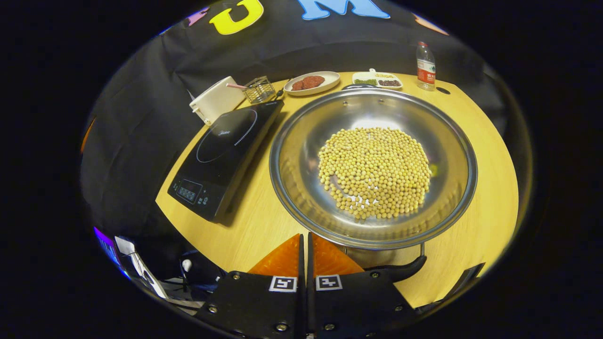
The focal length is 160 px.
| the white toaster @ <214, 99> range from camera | 43.5cm |
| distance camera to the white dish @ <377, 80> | 35.6cm |
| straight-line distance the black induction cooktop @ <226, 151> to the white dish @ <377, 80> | 49.7cm |
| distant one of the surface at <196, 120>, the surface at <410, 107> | the surface at <196, 120> |
